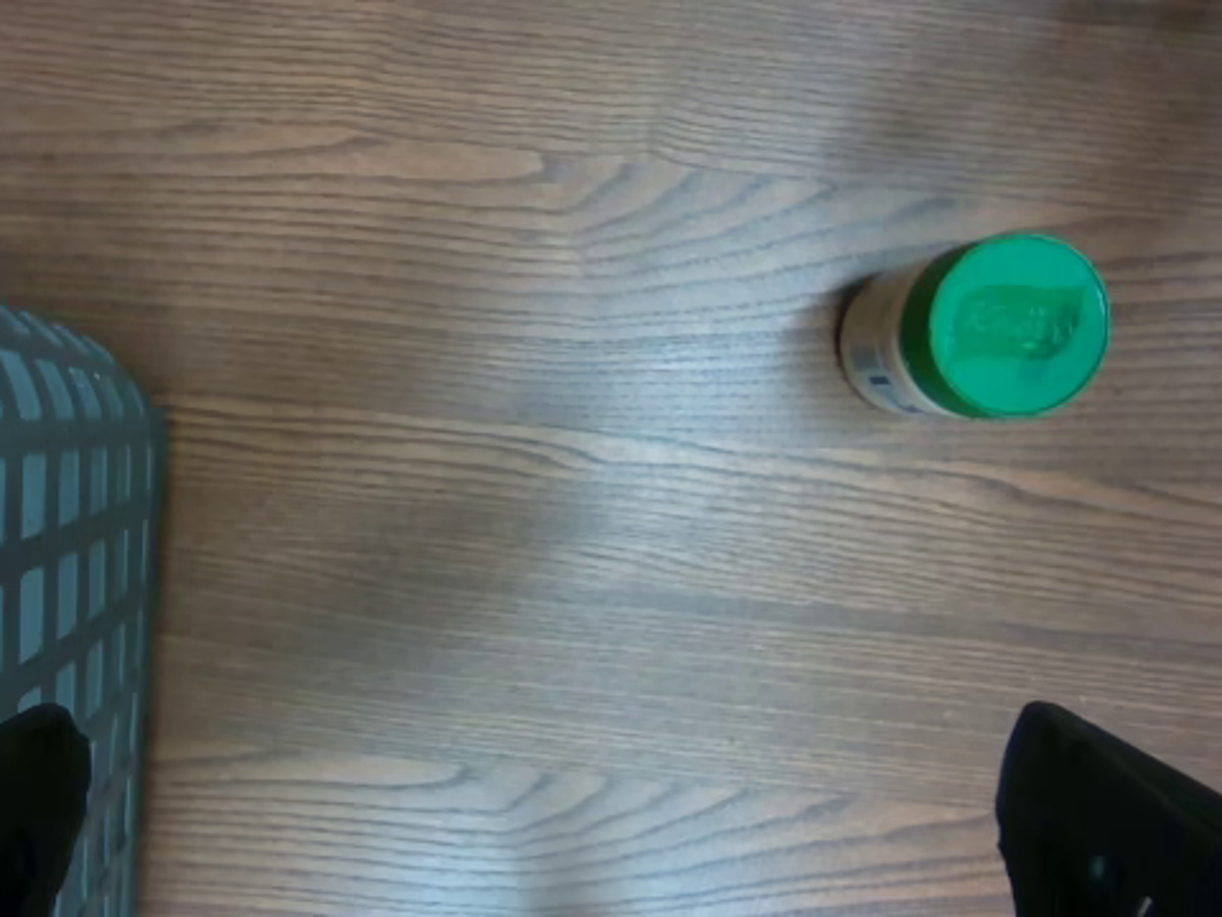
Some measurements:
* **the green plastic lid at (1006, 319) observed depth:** 29.3 cm
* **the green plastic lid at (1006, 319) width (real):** 7.0 cm
